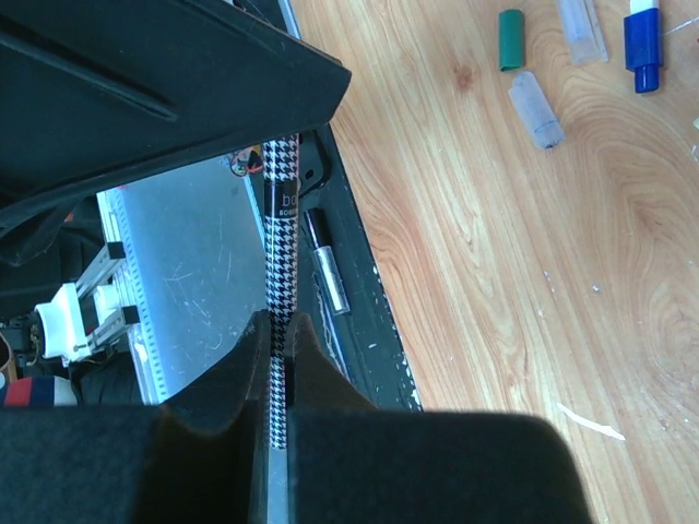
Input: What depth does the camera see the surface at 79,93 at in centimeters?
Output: Close to 9.1 centimeters.
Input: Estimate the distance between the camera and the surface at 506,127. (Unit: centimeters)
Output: Maybe 27.8 centimeters.
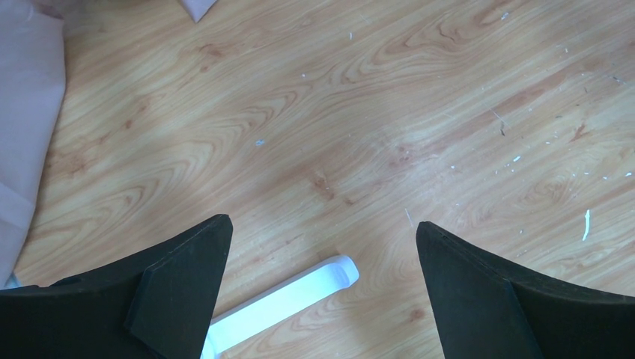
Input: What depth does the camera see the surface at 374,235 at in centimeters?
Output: Close to 34.0 centimeters.
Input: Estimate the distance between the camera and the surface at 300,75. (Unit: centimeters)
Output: Maybe 33.4 centimeters.
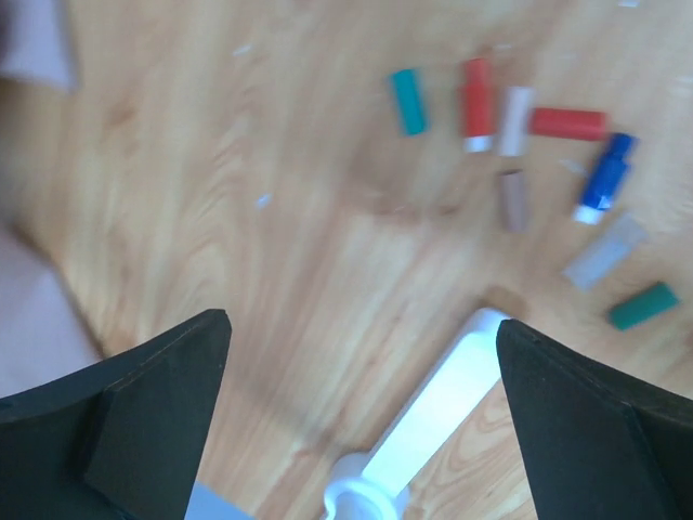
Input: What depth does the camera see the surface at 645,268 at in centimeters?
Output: Close to 22.1 centimeters.
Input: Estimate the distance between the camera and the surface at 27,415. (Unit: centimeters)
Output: Maybe 6.7 centimeters.
